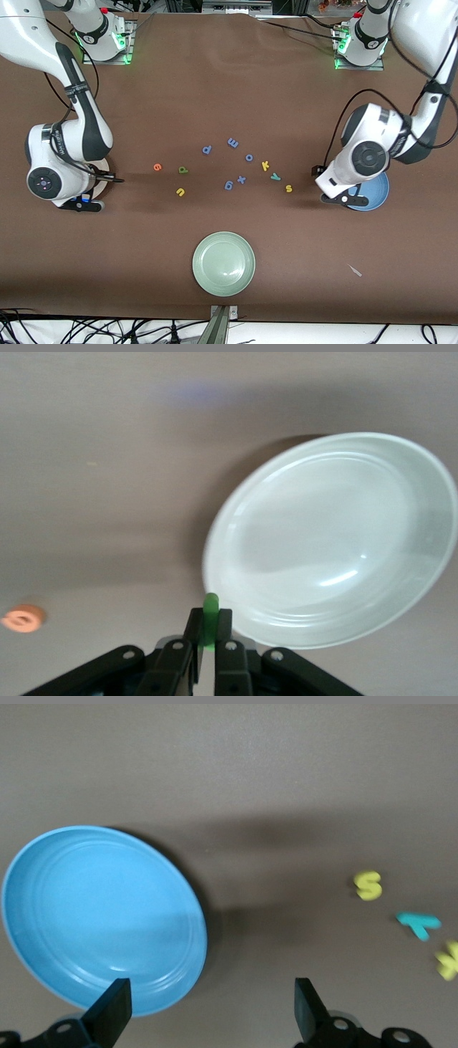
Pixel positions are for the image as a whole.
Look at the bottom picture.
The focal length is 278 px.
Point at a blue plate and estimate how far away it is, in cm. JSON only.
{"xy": [92, 919], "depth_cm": 27.6}
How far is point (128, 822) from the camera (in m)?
0.249
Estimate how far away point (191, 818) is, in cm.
24.3
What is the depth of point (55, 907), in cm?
27.3
